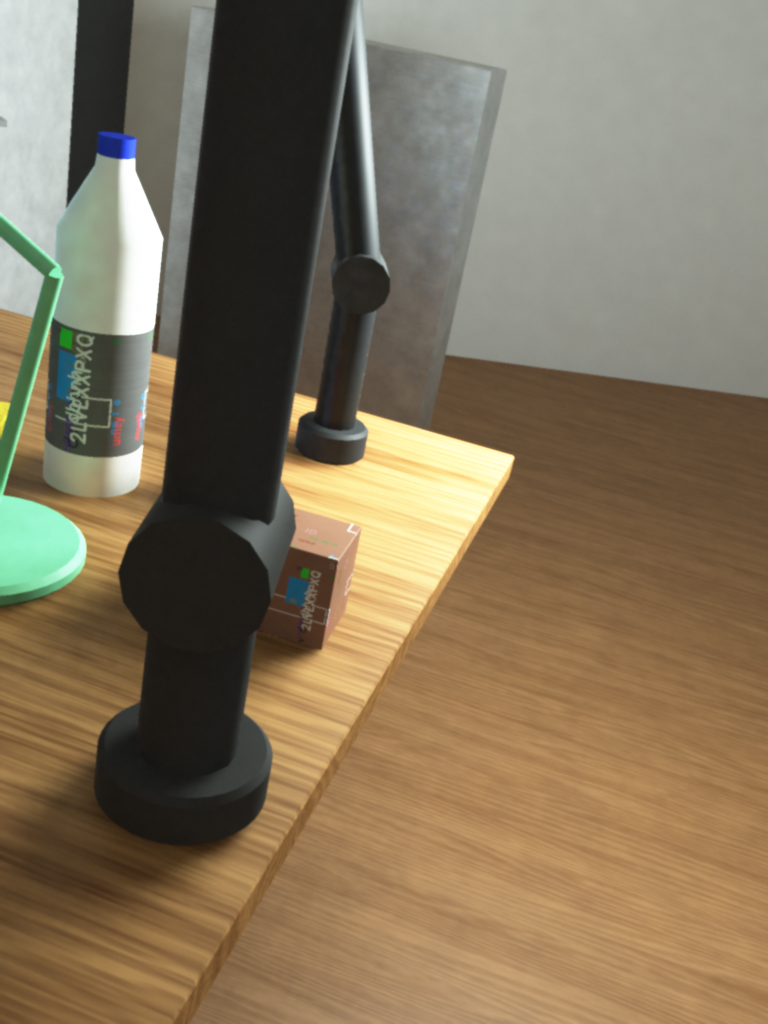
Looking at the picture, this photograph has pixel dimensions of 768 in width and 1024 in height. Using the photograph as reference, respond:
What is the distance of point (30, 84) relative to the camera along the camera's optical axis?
2.316 m

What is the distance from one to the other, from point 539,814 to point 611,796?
14.4 centimetres

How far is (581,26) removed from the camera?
3.322m

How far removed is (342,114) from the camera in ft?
3.317

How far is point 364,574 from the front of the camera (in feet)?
3.112

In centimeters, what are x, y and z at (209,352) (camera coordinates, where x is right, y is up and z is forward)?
(-8.3, 7.6, 51.5)

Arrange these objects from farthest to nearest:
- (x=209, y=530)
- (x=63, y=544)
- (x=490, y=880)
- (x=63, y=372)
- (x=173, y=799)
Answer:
(x=490, y=880) → (x=63, y=372) → (x=63, y=544) → (x=173, y=799) → (x=209, y=530)

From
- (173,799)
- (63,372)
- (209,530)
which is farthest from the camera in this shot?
(63,372)

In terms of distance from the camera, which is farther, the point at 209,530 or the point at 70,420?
the point at 70,420

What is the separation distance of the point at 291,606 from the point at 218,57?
0.441 m

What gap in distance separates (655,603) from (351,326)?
1.439 metres

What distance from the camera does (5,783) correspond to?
638 mm

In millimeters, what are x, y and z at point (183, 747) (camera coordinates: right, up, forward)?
(-113, -133, 611)

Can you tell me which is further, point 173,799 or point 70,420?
point 70,420

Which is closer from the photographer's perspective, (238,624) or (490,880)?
(238,624)

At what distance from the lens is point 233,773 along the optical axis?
0.630 meters

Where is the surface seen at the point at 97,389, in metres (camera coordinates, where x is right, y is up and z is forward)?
(-0.249, 0.106, 0.939)

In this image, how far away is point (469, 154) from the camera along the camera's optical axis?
2342 mm

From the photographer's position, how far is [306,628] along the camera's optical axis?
32.39 inches

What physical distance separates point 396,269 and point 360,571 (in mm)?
1648

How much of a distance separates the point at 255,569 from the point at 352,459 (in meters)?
0.618

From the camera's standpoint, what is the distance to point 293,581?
810 mm

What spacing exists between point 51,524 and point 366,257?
0.403m
